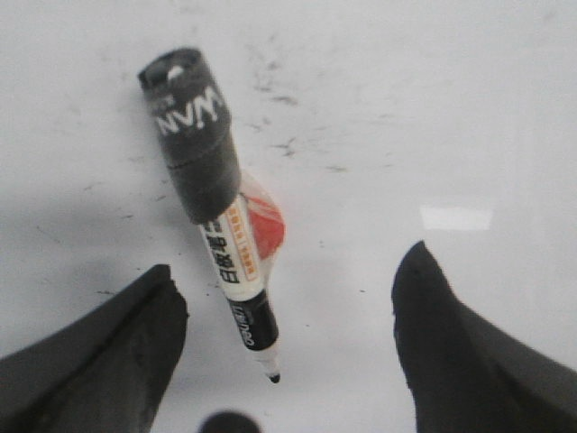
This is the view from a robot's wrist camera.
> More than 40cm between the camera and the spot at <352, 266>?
Nope
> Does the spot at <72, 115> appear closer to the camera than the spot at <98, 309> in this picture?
Nope
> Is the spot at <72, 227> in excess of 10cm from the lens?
Yep
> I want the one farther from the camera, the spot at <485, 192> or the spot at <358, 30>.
The spot at <485, 192>
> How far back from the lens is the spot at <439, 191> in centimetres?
16.8cm
